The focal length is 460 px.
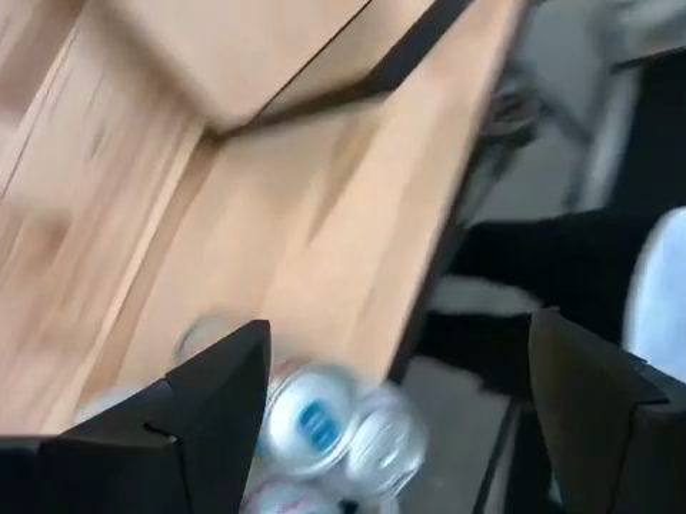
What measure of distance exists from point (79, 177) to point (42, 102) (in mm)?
44

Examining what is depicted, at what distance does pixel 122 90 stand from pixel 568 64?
6.280 ft

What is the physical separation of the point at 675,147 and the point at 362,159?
190.9 centimetres

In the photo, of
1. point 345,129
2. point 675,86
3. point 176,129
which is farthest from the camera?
point 675,86

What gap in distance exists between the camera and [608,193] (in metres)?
1.91

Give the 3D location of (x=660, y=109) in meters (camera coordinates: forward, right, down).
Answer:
(1.886, 1.287, -0.599)

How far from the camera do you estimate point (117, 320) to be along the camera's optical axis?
0.918 ft

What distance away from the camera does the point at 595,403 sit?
0.252ft

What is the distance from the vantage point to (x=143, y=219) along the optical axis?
0.28m

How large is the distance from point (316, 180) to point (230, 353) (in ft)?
0.91

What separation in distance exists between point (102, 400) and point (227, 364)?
0.24m

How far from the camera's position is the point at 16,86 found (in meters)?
0.24

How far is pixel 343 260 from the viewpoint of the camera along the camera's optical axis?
37.3 cm

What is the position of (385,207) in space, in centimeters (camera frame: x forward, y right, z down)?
(39.4, 3.5, -4.2)

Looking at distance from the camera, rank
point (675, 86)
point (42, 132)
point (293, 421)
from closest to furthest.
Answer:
point (293, 421) < point (42, 132) < point (675, 86)

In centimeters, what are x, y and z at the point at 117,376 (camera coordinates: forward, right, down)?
(28.2, -13.9, 7.4)

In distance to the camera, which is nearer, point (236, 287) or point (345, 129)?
point (236, 287)

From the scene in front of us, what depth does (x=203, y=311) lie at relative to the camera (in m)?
0.31

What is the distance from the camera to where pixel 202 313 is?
1.016 feet

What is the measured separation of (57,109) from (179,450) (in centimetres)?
26.1

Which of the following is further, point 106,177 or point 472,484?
point 472,484

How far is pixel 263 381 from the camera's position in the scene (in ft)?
0.33
